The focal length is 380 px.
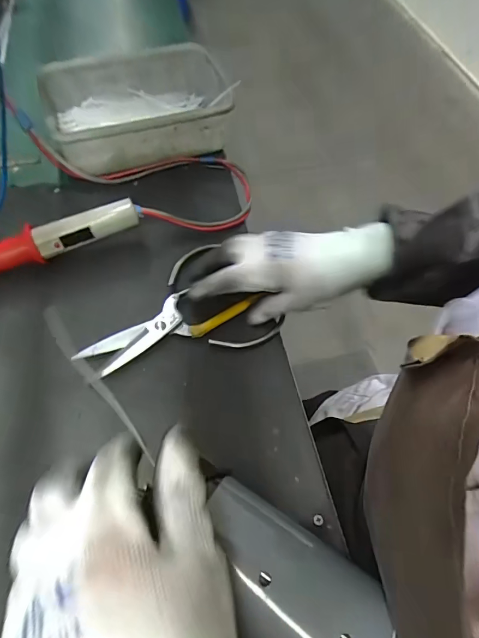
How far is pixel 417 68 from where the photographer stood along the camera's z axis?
326 millimetres

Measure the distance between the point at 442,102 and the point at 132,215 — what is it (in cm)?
33.2

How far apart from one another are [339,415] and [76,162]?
0.411 metres

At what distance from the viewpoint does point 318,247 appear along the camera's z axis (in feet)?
1.106

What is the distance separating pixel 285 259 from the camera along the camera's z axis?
0.333m

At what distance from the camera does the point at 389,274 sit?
0.328 metres

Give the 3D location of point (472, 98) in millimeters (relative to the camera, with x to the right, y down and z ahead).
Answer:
(235, -221, 386)

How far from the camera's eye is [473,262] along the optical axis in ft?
1.076

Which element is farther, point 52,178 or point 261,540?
point 52,178

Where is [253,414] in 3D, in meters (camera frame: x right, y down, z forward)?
(0.013, 0.085, 0.341)

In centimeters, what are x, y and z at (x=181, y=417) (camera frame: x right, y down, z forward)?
(-5.1, 8.7, 33.8)

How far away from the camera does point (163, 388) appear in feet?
1.139

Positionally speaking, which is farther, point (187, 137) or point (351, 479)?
point (187, 137)

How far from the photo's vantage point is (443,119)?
0.402 meters

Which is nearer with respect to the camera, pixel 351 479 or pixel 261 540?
pixel 261 540

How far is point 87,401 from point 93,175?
11.00 inches

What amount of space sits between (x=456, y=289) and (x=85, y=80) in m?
0.515

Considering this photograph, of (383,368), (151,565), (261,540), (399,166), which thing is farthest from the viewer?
(383,368)

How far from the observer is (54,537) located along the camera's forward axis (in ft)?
0.531

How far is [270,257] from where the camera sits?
335 mm

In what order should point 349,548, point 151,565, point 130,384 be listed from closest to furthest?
point 151,565, point 349,548, point 130,384

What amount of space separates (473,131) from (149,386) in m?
0.444

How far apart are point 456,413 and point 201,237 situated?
0.323 m
